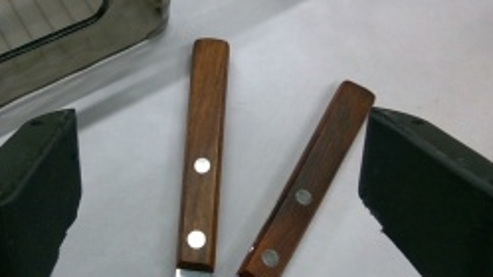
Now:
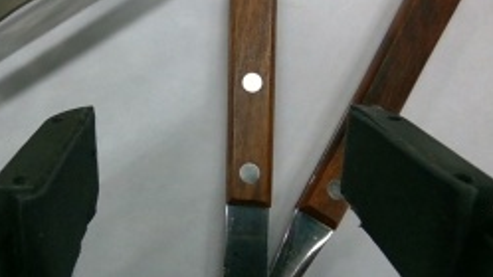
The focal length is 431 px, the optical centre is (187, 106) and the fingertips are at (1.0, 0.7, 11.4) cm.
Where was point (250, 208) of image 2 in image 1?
[196, 271]
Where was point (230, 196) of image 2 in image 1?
[179, 260]
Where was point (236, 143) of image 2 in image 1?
[187, 213]
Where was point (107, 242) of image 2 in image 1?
out of view
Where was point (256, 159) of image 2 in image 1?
[203, 227]
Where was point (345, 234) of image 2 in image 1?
out of view
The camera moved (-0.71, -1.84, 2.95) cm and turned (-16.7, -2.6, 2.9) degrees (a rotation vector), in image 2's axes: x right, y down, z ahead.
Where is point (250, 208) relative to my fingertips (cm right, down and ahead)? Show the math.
Same point in image 1: (196, 271)
Lens distortion: small
With the camera's turn undone = (196, 271) rotated by (16.7, 2.6, -2.9) degrees = (219, 137)
Disparity in y = 137 - 208 = -71 px
Pixels from centre = 137 - 106 = 31 px
Depth = (focal length * move down - pixels from centre * move ahead) / disparity = (431 * (-1.84) - 31 * 2.95) / (-71) = (-793.04 - 91.45) / (-71) = -884.49 / (-71) = 12.5 cm
Right of the camera = (x - centre x) * depth / focal length = (250 - 187) * 12.5 / 431 = 1.8 cm
Down from the camera = (y - centre y) * depth / focal length = (208 - 106) * 12.5 / 431 = 3.0 cm
Offset = (right, down, depth) - fingertips = (1.8, 3.0, 12.5) - (1.0, 0.7, 11.4) = (0.8, 2.3, 1.1) cm
Would the fingertips close on that exact spot? no
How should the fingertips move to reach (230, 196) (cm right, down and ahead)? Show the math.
Same point in image 1: (179, 260)
Lens distortion: small
With the camera's turn undone = (179, 260) rotated by (16.7, 2.6, -2.9) degrees = (203, 128)
Disparity in y = 128 - 196 = -68 px
Pixels from centre = 128 - 106 = 22 px
Depth = (focal length * move down - pixels from centre * move ahead) / disparity = (431 * (-1.84) - 22 * 2.95) / (-68) = (-793.04 - 64.9) / (-68) = -857.94 / (-68) = 12.6 cm
Right of the camera = (x - centre x) * depth / focal length = (230 - 187) * 12.6 / 431 = 1.3 cm
Down from the camera = (y - centre y) * depth / focal length = (196 - 106) * 12.6 / 431 = 2.6 cm
Offset = (right, down, depth) - fingertips = (1.3, 2.6, 12.6) - (1.0, 0.7, 11.4) = (0.3, 1.9, 1.2) cm
Would the fingertips close on that exact spot? no
